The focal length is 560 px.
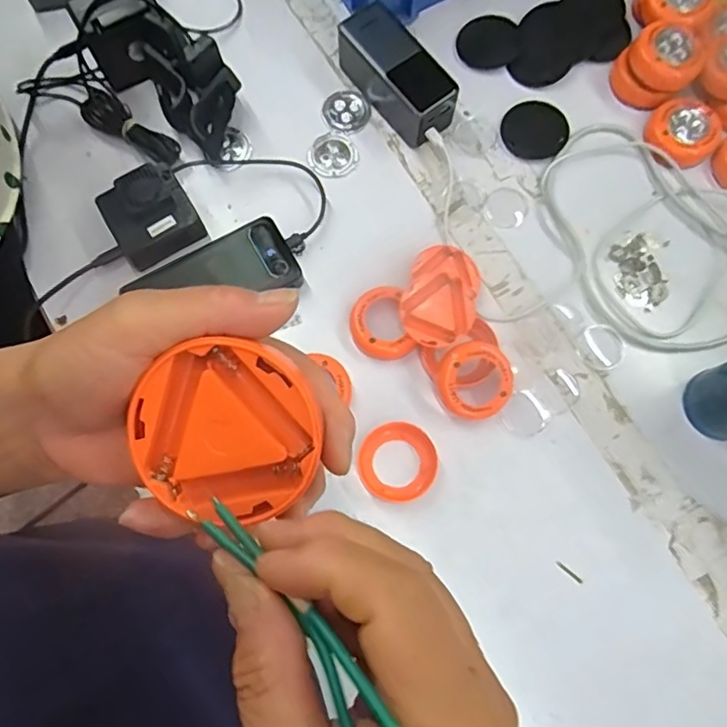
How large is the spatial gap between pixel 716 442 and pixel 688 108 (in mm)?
325

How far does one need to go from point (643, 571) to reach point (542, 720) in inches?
5.80

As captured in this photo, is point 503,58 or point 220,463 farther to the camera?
point 503,58

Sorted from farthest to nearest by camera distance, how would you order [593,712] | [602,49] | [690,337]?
1. [602,49]
2. [690,337]
3. [593,712]

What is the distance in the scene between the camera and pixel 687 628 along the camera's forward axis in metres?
0.450

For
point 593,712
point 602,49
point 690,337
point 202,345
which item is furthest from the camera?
point 602,49

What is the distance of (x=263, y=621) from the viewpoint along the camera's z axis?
150 millimetres

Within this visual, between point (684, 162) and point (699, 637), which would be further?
point (684, 162)

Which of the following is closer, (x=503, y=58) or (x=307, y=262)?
(x=307, y=262)

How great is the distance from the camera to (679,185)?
22.17 inches

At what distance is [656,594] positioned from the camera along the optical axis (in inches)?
18.05

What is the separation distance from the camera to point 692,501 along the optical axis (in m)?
0.479

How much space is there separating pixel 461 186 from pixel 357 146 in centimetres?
11.4

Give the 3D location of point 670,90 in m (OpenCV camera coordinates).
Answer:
(0.299, -0.265, 0.568)

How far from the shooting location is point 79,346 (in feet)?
0.605

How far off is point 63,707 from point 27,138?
56.1 cm

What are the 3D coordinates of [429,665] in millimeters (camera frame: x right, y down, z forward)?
(15, 71, 128)

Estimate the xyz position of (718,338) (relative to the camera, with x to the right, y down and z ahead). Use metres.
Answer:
(0.323, -0.021, 0.517)

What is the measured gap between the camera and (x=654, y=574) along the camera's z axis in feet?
1.515

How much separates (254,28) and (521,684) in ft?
2.266

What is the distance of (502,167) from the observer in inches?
22.50

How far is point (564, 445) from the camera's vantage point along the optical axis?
19.40 inches
